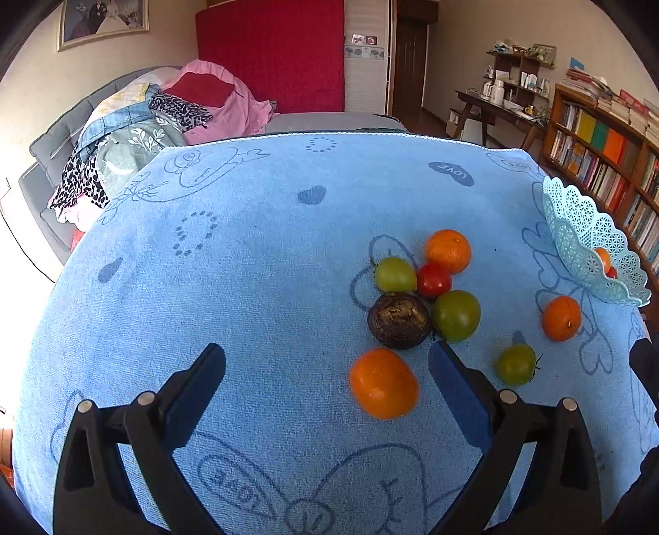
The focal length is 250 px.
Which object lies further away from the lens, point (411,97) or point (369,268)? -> Point (411,97) is the more distant one.
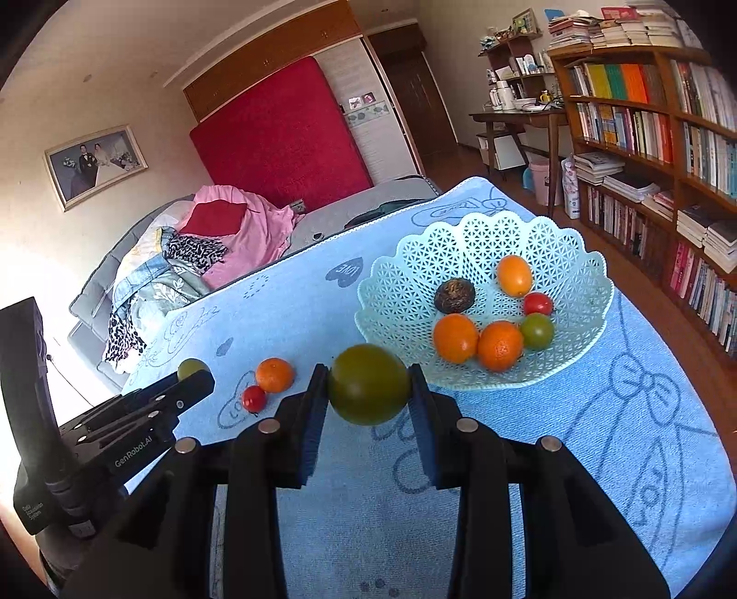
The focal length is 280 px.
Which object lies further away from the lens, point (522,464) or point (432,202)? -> Point (432,202) is the more distant one.
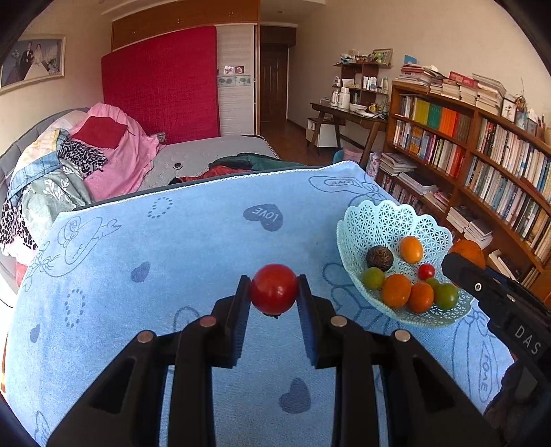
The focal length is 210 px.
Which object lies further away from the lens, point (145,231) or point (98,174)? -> Point (98,174) is the more distant one.
